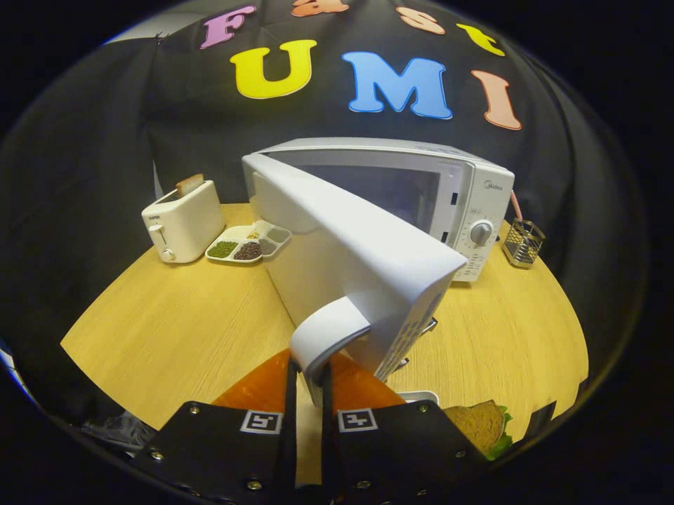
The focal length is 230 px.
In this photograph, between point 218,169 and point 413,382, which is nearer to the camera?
point 413,382

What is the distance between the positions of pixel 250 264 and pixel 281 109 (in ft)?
1.966

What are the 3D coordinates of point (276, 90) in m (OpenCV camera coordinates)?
(-0.175, -0.627, 0.564)

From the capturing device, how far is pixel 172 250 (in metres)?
0.423

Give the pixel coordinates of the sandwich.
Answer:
[483,423]

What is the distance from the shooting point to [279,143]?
0.683m

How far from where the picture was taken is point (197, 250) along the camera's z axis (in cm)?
46.9

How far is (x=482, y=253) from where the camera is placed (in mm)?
329

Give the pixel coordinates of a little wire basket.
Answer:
(523,243)

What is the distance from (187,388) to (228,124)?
0.875 m

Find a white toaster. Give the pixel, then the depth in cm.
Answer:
(182, 224), 41.0 cm

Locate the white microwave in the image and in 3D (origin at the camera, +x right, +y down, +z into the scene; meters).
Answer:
(472, 203), at (0.195, -0.081, 0.280)

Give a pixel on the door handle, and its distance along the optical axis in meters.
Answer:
(327, 333), 0.099 meters

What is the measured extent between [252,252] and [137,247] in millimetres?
684

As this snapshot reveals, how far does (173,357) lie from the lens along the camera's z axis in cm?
24.1

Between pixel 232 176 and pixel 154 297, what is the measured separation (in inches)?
23.42

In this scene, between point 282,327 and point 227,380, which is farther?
point 282,327

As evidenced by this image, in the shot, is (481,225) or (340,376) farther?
(481,225)

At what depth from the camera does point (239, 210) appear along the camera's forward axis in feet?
2.422

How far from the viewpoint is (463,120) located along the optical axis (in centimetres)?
54.4

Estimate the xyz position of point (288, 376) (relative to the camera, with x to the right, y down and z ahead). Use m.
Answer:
(-0.022, 0.071, 0.098)

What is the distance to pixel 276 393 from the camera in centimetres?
8.1

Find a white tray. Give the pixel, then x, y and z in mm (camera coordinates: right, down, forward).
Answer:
[247, 243], at (-211, -27, 516)
